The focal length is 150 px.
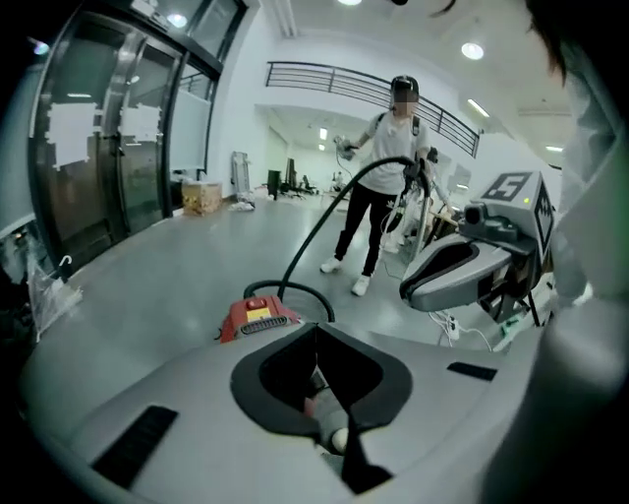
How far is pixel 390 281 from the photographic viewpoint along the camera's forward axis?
150.2 cm

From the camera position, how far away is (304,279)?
128.0 cm

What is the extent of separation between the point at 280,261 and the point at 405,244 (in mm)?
2502

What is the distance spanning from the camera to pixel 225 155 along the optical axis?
2.423 m

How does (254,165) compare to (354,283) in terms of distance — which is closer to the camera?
(354,283)

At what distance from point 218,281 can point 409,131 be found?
1.703 m

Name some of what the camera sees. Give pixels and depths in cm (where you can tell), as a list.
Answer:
- hose (324, 218)
- cardboard box (201, 198): 191.3 cm
- standing person (388, 188): 88.0 cm
- vacuum cleaner (257, 318)

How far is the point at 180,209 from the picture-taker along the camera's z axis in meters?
1.929

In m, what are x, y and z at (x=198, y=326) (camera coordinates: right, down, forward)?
(-0.680, 0.434, 0.670)

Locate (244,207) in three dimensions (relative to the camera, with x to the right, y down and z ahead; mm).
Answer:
(-1374, -849, 2625)

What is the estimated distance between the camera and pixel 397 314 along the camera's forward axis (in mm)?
1082

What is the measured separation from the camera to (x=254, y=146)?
3460 millimetres

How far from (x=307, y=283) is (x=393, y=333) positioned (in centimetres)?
77.9

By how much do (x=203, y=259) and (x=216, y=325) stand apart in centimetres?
75.5

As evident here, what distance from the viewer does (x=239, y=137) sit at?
265.3 centimetres

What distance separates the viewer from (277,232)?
80.33 inches

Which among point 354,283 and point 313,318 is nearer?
point 313,318

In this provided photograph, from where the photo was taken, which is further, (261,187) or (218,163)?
(261,187)
